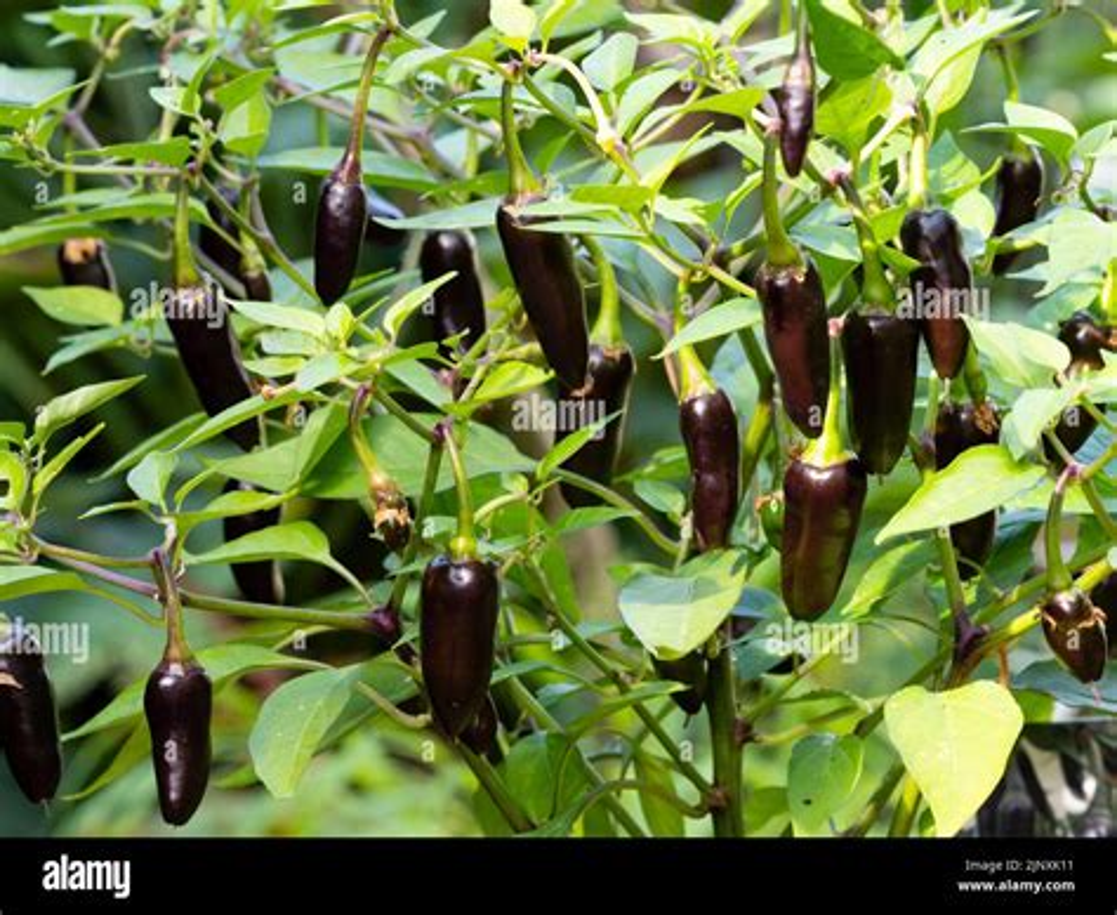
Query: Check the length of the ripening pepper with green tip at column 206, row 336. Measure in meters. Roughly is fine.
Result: 0.08
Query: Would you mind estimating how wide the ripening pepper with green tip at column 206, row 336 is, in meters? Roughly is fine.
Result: 0.02
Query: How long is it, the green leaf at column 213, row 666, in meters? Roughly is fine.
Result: 0.08
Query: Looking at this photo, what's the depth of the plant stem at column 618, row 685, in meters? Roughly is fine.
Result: 0.87
